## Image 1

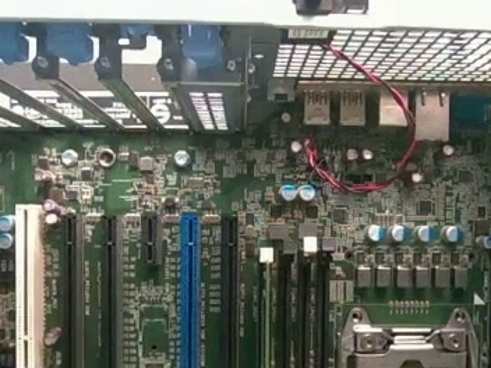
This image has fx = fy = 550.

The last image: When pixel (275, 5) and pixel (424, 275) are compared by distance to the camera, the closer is pixel (275, 5).
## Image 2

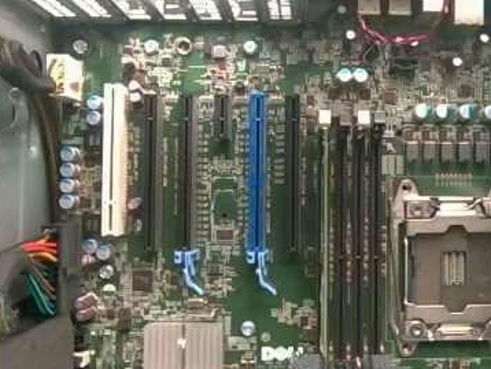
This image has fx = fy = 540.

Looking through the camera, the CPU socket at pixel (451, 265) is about 311 mm away.
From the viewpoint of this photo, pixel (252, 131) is 316 mm away.
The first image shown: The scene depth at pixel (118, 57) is 187 mm.
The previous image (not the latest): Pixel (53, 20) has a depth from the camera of 146 mm.
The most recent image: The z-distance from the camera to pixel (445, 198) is 310 mm.
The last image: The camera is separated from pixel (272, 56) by 325 mm.
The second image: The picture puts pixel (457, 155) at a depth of 309 mm.
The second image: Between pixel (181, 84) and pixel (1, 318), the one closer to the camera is pixel (1, 318).
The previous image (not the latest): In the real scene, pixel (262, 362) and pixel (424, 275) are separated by 98 mm, point to point.
